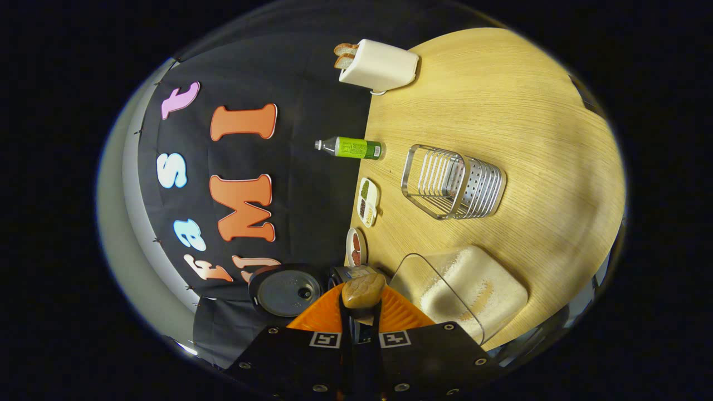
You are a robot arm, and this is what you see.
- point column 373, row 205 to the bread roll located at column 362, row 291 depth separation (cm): 43.9
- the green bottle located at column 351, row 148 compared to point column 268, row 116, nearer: green bottle located at column 351, row 148
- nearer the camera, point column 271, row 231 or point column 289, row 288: point column 289, row 288
